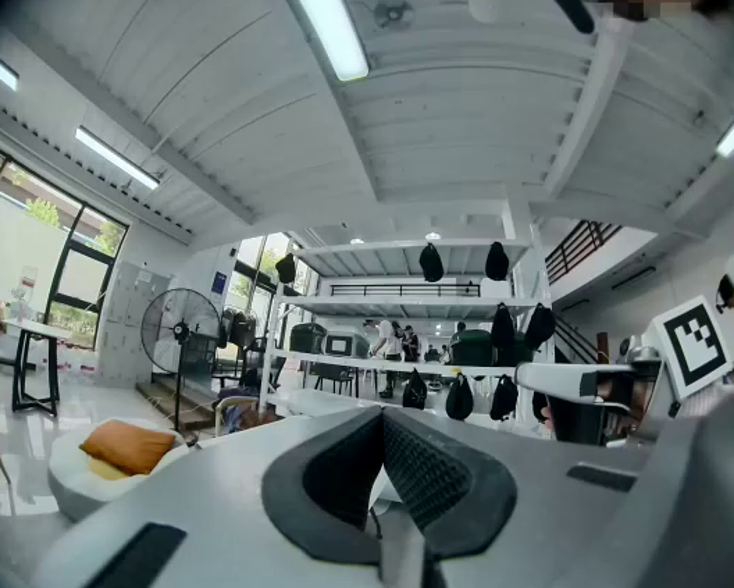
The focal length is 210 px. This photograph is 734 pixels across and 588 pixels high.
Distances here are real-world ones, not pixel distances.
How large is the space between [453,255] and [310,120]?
1.68 m

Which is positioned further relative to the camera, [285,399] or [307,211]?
[307,211]

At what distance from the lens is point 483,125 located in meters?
1.38

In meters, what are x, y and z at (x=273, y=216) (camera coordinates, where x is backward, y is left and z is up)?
(-2.824, 1.349, 1.129)

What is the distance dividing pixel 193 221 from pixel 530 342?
475.5cm

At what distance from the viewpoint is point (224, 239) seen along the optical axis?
3199 mm

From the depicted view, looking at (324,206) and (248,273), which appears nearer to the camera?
(324,206)

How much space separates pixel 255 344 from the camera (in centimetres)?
219.7

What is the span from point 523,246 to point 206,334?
16.758 ft

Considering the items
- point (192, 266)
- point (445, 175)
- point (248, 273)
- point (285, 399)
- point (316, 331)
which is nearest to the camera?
point (285, 399)

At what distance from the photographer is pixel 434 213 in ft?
7.25

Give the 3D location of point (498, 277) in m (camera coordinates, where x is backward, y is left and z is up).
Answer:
(-1.177, -0.817, 0.113)

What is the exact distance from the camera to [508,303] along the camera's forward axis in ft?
3.63

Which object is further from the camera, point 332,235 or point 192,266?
point 332,235

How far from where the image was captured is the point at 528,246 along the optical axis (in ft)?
3.88

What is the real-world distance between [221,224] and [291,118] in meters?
2.52

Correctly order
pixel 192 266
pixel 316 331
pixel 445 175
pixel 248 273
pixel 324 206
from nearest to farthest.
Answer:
pixel 316 331
pixel 445 175
pixel 324 206
pixel 192 266
pixel 248 273

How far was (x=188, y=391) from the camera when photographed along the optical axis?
95.66 inches

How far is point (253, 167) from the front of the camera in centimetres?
203.7

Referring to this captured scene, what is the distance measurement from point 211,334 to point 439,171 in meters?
4.84

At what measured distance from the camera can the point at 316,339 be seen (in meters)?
1.63

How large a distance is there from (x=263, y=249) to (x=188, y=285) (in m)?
2.46

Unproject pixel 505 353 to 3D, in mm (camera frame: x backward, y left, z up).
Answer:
(-1174, -898, -382)
